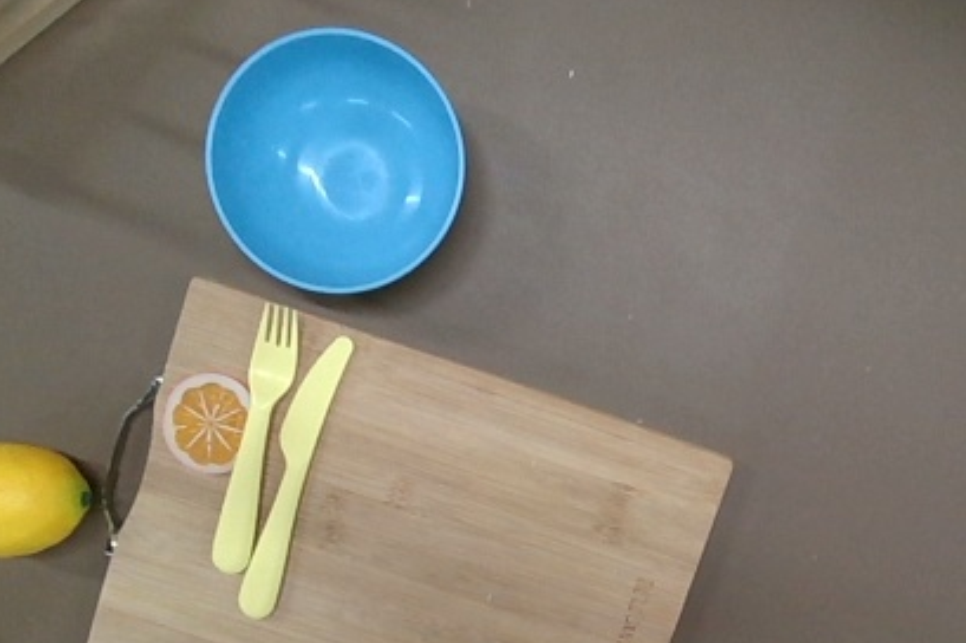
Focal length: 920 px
**Question:** If I drew a straight line from the lemon at (1, 499) to the yellow fork at (253, 440), how long would it be?
(A) 284 mm (B) 64 mm (C) 135 mm
**Answer:** (C) 135 mm

**Question:** Edge to edge, how wide is the blue bowl at (336, 159)?
(A) 134 mm (B) 290 mm
**Answer:** (A) 134 mm

**Question:** What's the length of the vector from the blue bowl at (336, 159) to the cutting board at (475, 587)?
(A) 93 mm (B) 56 mm (C) 259 mm (D) 156 mm
**Answer:** (C) 259 mm

